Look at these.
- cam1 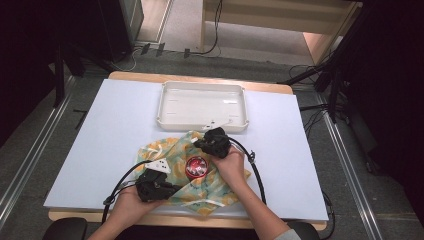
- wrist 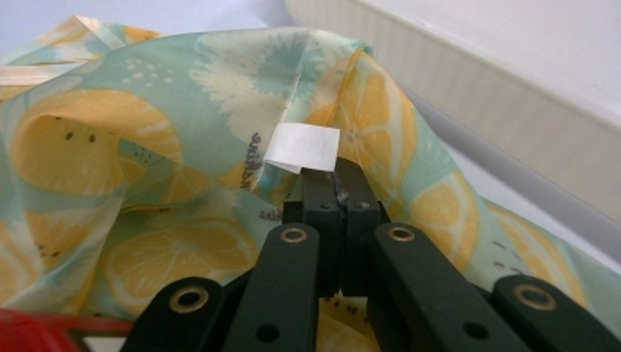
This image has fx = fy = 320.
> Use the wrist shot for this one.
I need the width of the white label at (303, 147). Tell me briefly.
That'd be about 20 millimetres.
